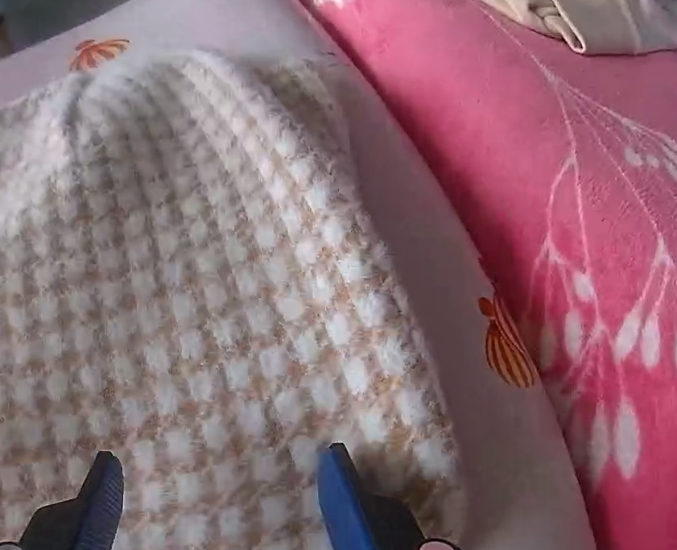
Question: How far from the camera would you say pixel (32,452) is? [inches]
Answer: From the viewpoint of this photo, pixel (32,452) is 4.9 in away.

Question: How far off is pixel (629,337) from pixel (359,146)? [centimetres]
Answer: From pixel (359,146) to pixel (629,337) it is 14.5 cm.

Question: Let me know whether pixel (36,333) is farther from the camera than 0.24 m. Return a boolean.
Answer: false

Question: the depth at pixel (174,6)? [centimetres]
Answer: Pixel (174,6) sits 41.0 cm from the camera.

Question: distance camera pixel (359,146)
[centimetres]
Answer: Along the camera's viewing axis, pixel (359,146) is 23.3 cm out.

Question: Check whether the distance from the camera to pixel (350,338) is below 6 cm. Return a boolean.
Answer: false

